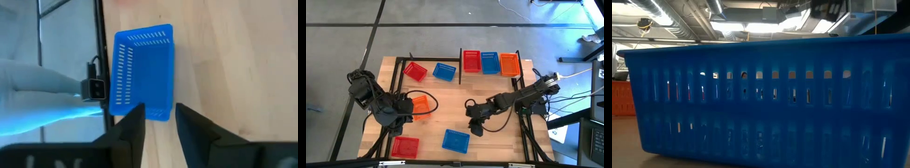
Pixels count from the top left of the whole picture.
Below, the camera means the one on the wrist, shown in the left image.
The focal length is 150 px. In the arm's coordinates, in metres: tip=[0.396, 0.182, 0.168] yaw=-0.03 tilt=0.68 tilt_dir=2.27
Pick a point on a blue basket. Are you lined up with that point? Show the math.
Blue basket: at (143, 70)
Going straight down, the gripper lands at: (201, 106)
Offset right in the picture ≈ -0.112 m
Offset up in the picture ≈ 0.073 m
Picture right, in the arm's axes = (cos(yaw), sin(yaw)) = (cos(-0.03), sin(-0.03)) = (1.000, -0.030)
Picture up, in the arm's axes = (-sin(yaw), cos(yaw)) = (0.030, 1.000)
Move = offset right × picture right + offset up × picture up = -0.112 × (1.000, -0.030) + 0.073 × (0.030, 1.000) = (-0.110, 0.076) m
New position = tip + move = (0.396, 0.182) + (-0.110, 0.076) = (0.286, 0.258) m
Length of the move = √((-0.110)² + 0.076²) = 0.134 m
Lined up (within 0.02 m)? 0.134 ≥ 0.02, so no
